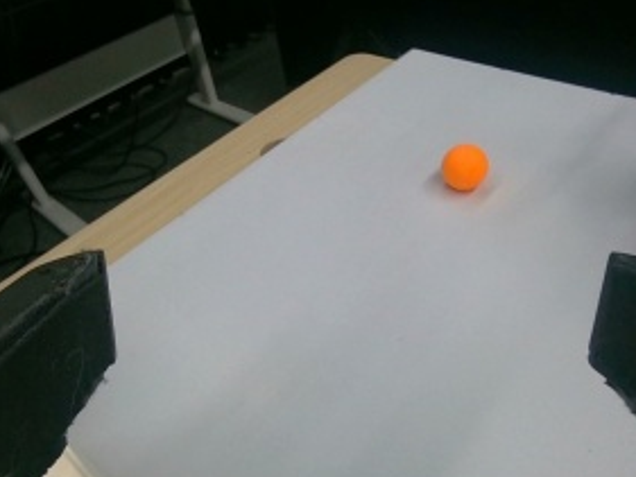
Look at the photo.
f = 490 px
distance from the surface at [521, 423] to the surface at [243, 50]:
2297 mm
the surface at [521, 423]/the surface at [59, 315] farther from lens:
The surface at [521, 423]
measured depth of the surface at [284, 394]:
332 mm
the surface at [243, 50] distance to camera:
2311 mm
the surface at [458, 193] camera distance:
450 mm
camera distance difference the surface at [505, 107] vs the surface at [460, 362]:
200 mm
